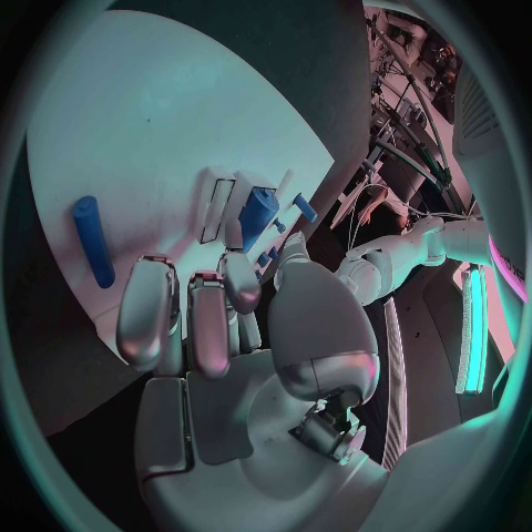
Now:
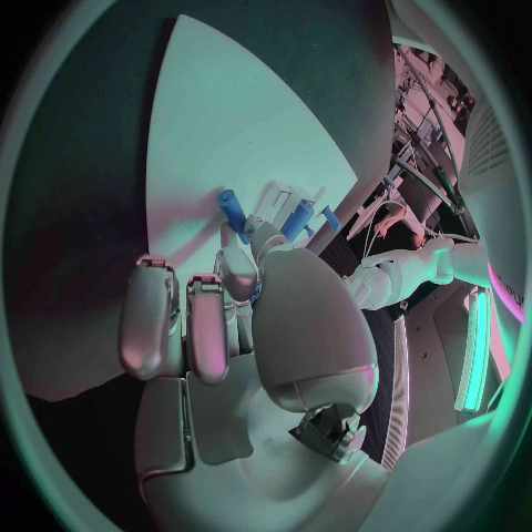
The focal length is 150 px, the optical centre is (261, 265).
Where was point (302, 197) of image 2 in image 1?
[254, 184]
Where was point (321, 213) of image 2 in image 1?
[293, 203]
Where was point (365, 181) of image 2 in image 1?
[342, 163]
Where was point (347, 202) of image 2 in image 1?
[325, 189]
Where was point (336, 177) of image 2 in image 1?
[305, 158]
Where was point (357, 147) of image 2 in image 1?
[329, 121]
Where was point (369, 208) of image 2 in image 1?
[351, 195]
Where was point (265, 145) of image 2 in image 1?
[180, 119]
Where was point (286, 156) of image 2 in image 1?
[220, 131]
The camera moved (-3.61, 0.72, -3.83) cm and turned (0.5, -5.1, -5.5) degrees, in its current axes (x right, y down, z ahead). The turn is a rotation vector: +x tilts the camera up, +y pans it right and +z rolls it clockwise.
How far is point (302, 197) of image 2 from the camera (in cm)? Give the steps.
In image 1: (254, 184)
Lens distortion: too large to triangulate
Depth ~ 16.0 cm
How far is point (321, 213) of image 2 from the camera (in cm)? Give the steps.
In image 1: (293, 203)
Lens distortion: too large to triangulate
Depth ~ 28.2 cm
